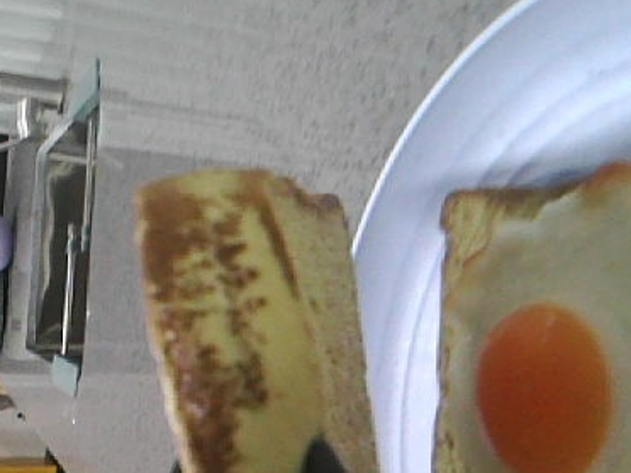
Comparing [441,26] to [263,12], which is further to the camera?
[263,12]

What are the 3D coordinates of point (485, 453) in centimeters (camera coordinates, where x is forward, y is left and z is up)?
(19.9, -4.0, -5.1)

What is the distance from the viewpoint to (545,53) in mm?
218

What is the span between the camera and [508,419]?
0.19 m

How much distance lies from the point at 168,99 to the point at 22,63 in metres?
0.88

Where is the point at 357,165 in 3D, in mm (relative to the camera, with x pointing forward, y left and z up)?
(348, -17, 29)

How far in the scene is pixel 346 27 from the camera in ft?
1.22

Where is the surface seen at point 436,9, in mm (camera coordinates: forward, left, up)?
(308, -42, 80)

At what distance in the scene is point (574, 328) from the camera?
0.576 ft

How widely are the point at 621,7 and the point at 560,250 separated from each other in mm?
55

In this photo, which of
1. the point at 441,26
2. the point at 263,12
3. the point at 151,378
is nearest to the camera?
the point at 441,26

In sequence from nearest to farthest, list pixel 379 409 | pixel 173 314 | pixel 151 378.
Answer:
pixel 173 314
pixel 379 409
pixel 151 378

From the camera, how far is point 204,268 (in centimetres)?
9.6

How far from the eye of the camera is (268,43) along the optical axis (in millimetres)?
456

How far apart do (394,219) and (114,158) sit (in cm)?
59.4

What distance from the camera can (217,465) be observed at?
90mm

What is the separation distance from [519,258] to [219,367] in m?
0.12

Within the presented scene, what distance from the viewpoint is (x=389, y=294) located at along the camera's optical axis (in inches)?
10.89

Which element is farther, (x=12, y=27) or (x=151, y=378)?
(x=12, y=27)

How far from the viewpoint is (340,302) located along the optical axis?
0.456 ft

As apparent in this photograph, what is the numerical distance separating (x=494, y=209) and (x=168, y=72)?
470mm

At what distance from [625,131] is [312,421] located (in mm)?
147

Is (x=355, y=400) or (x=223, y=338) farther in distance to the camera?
(x=355, y=400)
